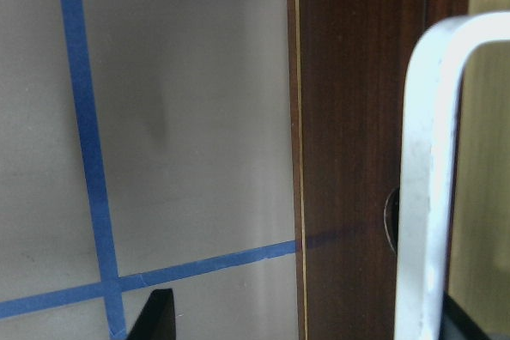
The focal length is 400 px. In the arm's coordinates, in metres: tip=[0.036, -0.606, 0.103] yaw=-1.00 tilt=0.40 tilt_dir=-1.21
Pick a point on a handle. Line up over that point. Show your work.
Handle: at (441, 52)
Spot straight below the gripper: (218, 212)
Gap right in the image ~ 0.018 m
Gap up in the image ~ 0.092 m
Image right, in the arm's axes = (cos(yaw), sin(yaw)) = (cos(-1.00), sin(-1.00)) = (0.540, -0.841)
Image up, in the arm's axes = (-sin(yaw), cos(yaw)) = (0.841, 0.540)
Move = gap right * image right + gap up * image up = 0.018 * (0.540, -0.841) + 0.092 * (0.841, 0.540) = (0.087, 0.035) m
Target = tip + move = (0.036, -0.606) + (0.087, 0.035) = (0.123, -0.571) m
Length of the move = sqrt(0.087**2 + 0.035**2) = 0.094 m
Lined up already (within 0.02 m)? 0.094 >= 0.02, so no
